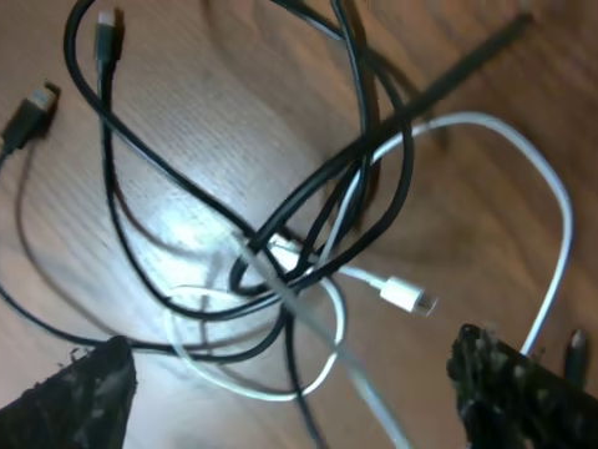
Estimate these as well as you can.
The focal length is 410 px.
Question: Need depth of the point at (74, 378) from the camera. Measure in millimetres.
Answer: 74

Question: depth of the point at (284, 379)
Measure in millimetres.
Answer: 244

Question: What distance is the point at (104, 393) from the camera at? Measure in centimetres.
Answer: 8.5

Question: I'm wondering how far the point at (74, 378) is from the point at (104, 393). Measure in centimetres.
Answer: 1.4

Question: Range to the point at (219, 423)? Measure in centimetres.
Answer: 26.0

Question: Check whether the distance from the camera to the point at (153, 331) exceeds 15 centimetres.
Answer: yes

